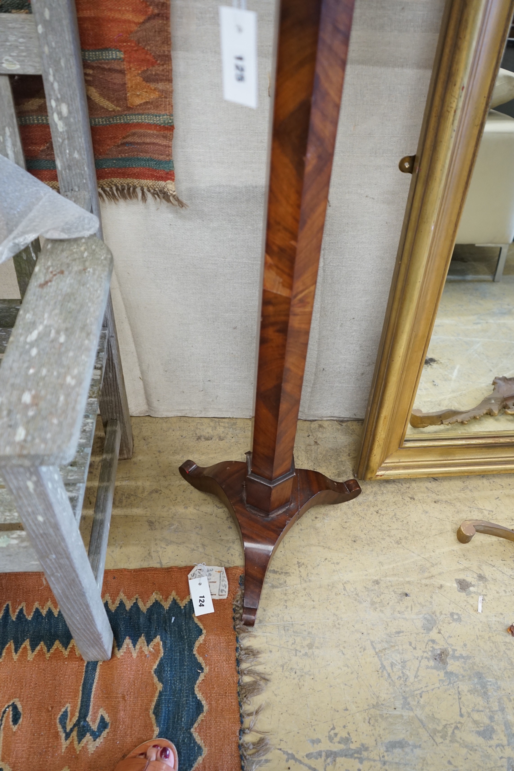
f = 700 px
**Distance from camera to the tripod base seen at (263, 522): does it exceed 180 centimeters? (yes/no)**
no

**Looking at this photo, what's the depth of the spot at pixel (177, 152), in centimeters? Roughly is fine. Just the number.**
121

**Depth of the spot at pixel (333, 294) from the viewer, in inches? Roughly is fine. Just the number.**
54

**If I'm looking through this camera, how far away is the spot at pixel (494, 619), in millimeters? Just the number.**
1243

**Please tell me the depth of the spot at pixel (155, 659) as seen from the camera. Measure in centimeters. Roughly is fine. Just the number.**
117

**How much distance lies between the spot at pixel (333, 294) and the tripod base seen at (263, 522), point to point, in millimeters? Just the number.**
464

